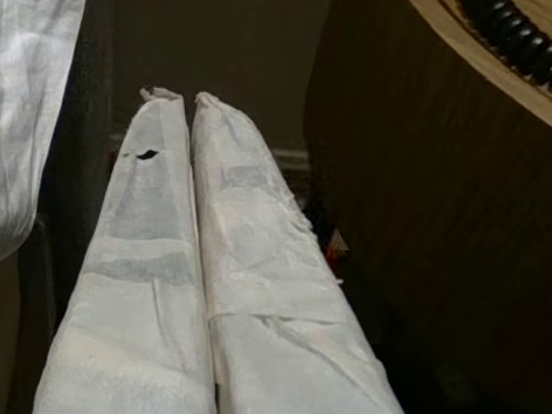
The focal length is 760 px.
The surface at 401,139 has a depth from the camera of 359 mm.
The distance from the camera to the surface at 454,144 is 332 mm.
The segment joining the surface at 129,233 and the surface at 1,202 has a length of 197 mm.
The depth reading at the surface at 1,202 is 276 mm.
